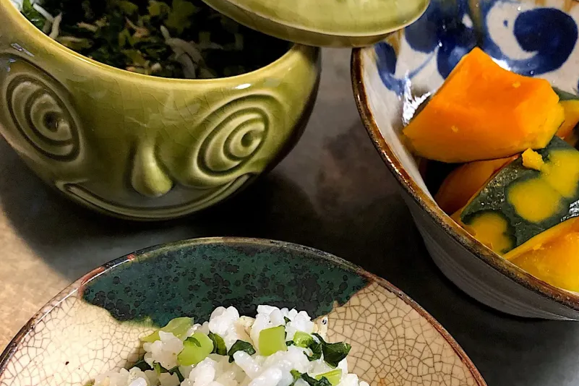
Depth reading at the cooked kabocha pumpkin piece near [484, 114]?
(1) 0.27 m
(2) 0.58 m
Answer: (1) 0.27 m
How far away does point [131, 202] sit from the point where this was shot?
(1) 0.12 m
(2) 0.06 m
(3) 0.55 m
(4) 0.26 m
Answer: (4) 0.26 m
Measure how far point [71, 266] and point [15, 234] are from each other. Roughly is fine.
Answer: 0.02 m
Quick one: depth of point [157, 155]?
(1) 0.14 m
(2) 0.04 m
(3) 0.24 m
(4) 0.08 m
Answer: (3) 0.24 m
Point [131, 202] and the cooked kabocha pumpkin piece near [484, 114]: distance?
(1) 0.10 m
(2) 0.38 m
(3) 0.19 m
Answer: (1) 0.10 m
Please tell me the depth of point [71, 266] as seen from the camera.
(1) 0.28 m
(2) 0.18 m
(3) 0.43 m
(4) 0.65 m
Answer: (1) 0.28 m
